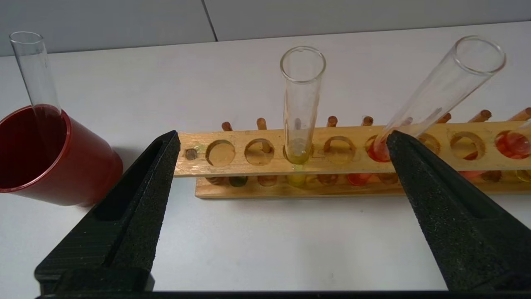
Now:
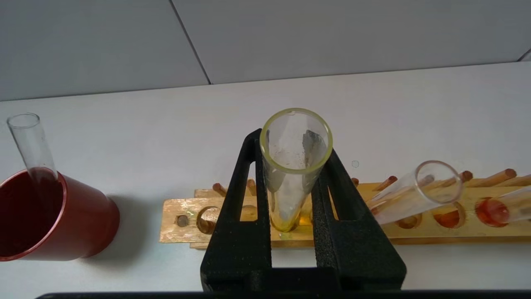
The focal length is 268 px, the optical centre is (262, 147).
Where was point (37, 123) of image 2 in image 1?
[39, 42]
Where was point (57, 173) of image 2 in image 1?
[61, 111]
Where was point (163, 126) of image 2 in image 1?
[166, 83]
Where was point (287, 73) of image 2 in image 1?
[294, 29]
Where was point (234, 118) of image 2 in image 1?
[240, 74]
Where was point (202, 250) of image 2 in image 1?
[208, 199]
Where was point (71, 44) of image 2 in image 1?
out of view
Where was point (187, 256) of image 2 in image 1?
[192, 205]
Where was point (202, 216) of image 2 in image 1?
[212, 150]
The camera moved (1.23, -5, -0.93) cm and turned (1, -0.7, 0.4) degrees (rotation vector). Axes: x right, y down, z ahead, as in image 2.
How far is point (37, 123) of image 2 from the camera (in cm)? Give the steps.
In image 1: (39, 42)
Lens distortion: small
Without the rotation = (39, 42) rotated by (-1, 0.7, -0.4) degrees = (45, 50)
Disparity in y = 50 − 123 = -73 px
Pixels from centre = 50 − 147 = -97 px
Depth = (focal length × move down − pixels from centre × move ahead) / disparity = (268 × (-5) − (-97) × (-0.93)) / (-73) = (-1340 − 90.21) / (-73) = -1430.21 / (-73) = 19.6 cm
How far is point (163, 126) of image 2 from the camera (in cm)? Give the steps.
In image 1: (166, 83)
Lens distortion: small
Without the rotation = (166, 83) rotated by (-1, 0.7, -0.4) degrees = (170, 89)
Disparity in y = 89 − 126 = -37 px
Pixels from centre = 89 − 147 = -58 px
Depth = (focal length × move down − pixels from centre × move ahead) / disparity = (268 × (-5) − (-58) × (-0.93)) / (-37) = (-1340 − 53.94) / (-37) = -1393.94 / (-37) = 37.7 cm
